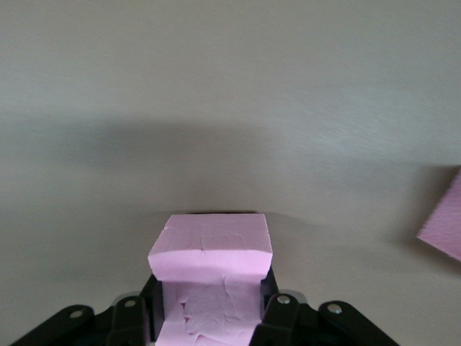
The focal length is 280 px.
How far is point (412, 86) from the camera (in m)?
0.186
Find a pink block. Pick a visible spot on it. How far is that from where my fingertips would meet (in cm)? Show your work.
Where the fingertips would meet: at (213, 275), depth ~ 16.4 cm
Pink block: at (210, 259), depth ~ 13.3 cm
Forward = object depth - fingertip depth = 13.3 - 16.4 = -3.1 cm
Right of the fingertips ~ 0.1 cm
Down from the fingertips ~ -1.9 cm
Straight-line distance = sqrt(forward**2 + right**2 + down**2) = sqrt((-3.1)**2 + 0.1**2 + (-1.9)**2) = 3.6 cm
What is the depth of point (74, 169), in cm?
19.7
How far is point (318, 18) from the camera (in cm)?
18.2
